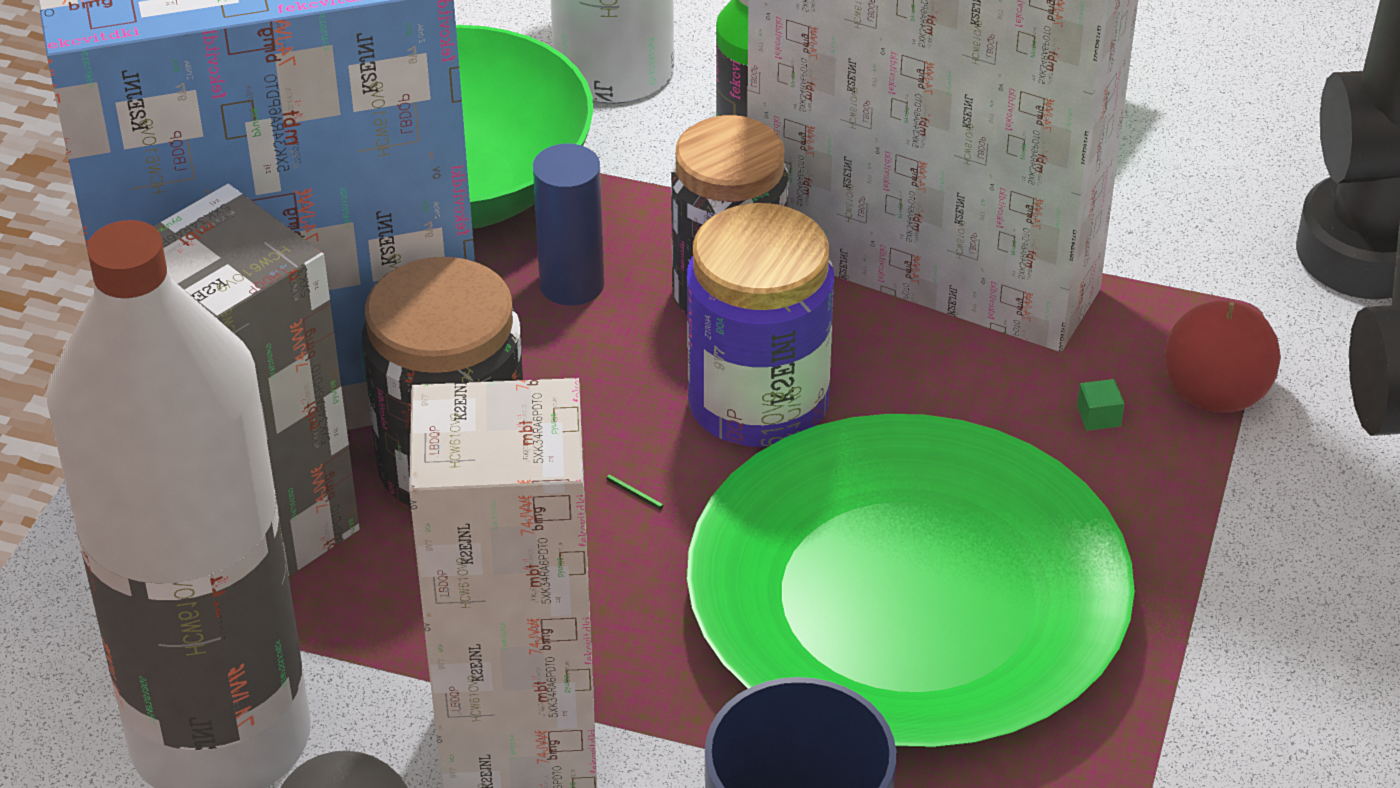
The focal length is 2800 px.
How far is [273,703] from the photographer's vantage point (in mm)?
1292

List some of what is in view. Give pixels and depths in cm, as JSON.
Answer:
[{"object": "cylinder", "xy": [569, 223], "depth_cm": 152.1}, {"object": "plate", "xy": [914, 574], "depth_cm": 141.3}]

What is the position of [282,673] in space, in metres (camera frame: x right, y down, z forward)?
(-0.192, 0.129, 1.289)

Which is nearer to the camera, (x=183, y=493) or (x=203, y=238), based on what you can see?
(x=183, y=493)

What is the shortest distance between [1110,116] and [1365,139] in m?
0.15

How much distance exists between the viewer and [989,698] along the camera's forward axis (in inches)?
53.02

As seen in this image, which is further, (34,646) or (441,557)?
(34,646)

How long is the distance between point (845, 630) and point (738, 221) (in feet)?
0.72

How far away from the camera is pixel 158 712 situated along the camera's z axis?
1.27 m

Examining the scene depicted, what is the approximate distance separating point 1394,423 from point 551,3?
0.61m

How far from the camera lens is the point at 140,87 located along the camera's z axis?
1307mm

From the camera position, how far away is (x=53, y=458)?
98.83 inches

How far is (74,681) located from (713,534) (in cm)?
32.4

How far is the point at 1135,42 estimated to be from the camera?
1.73 meters

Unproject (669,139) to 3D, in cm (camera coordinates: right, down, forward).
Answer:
(-1.8, -15.2, 166.8)

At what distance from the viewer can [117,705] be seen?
1315 mm

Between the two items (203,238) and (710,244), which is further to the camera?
(710,244)

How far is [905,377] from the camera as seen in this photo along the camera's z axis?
1521mm
